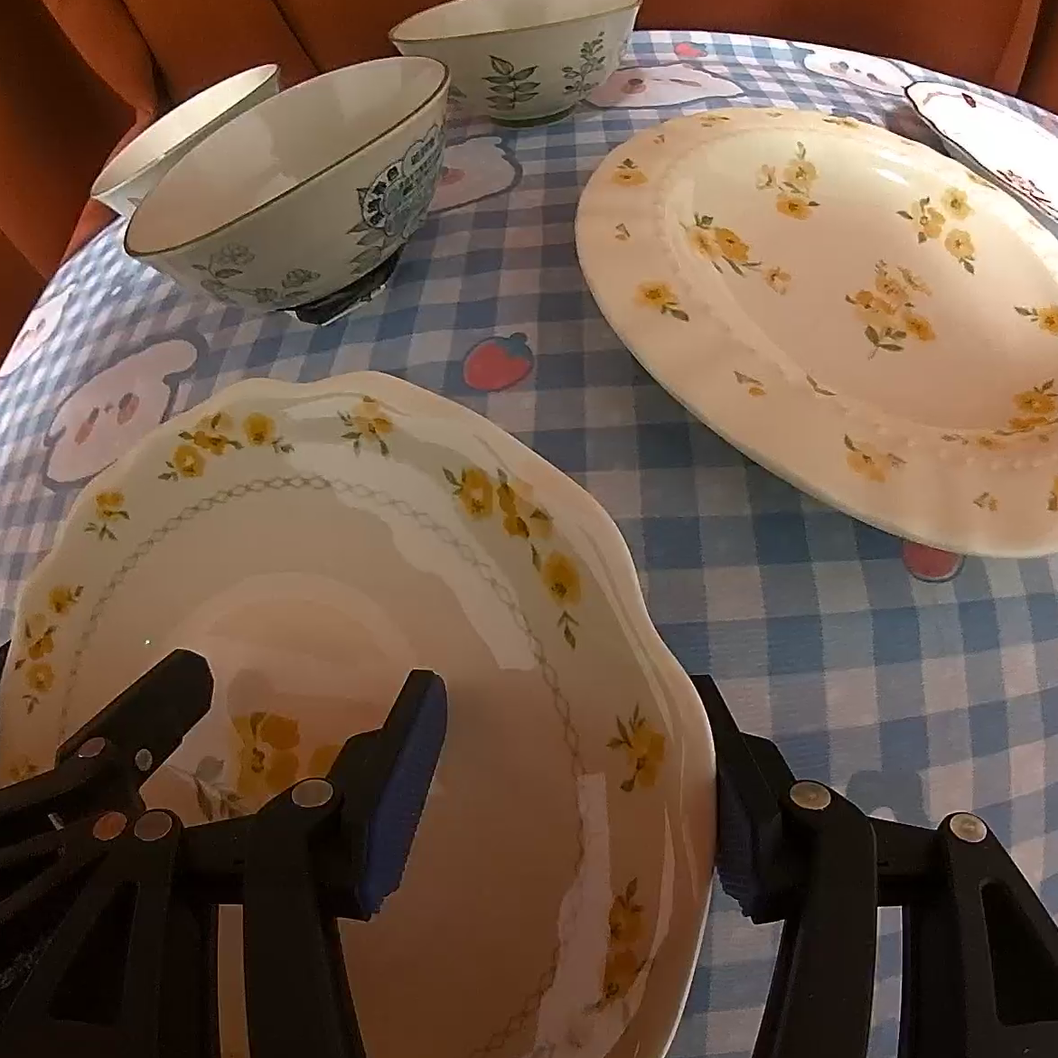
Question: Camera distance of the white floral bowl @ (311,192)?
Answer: Around 0.114 meters

